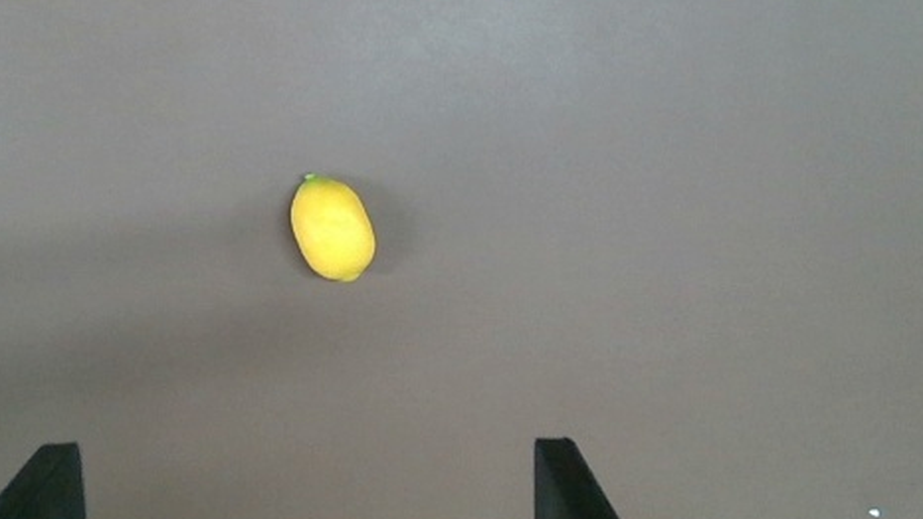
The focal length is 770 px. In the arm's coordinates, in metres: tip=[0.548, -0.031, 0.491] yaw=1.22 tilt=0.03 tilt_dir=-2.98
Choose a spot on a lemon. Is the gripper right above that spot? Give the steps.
Lemon: at (331, 226)
Where the gripper would land: (351, 196)
Error right in the picture ≈ -0.015 m
Error up in the picture ≈ -0.021 m
Picture right, in the arm's axes = (cos(yaw), sin(yaw)) = (cos(1.22), sin(1.22)) = (0.344, 0.939)
Picture up, in the arm's axes = (-sin(yaw), cos(yaw)) = (-0.939, 0.344)
Move = error right × picture right + error up × picture up = -0.015 × (0.344, 0.939) + (-0.021) × (-0.939, 0.344) = (0.015, -0.021) m
Target = tip + move = (0.548, -0.031) + (0.015, -0.021) = (0.563, -0.052) m
Distance to move = √(0.015² + (-0.021)²) = 0.026 m
Lined up (within 0.02 m)? 0.026 ≥ 0.02, so no
